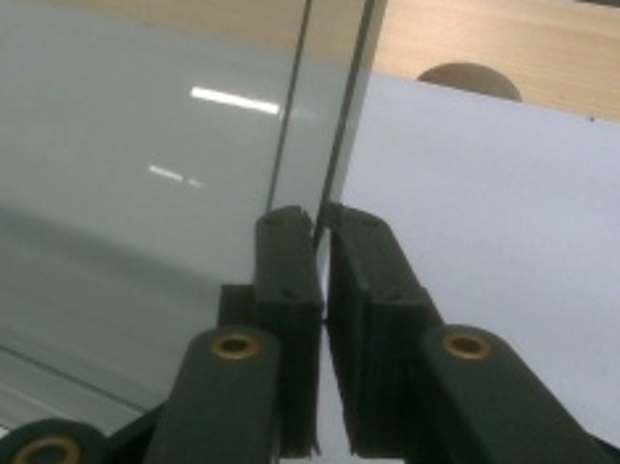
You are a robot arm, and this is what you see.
The camera is separated from the spot at pixel (164, 235) by 20.5 cm.
Between the spot at pixel (560, 286) and the small round knob at (470, 83), the object deeper in the scene is the small round knob at (470, 83).
The distance between the lens and the spot at pixel (610, 254) is 19.3 cm.
From the camera's viewpoint, the farther of the spot at pixel (407, 320) and the spot at pixel (394, 183) is the spot at pixel (394, 183).
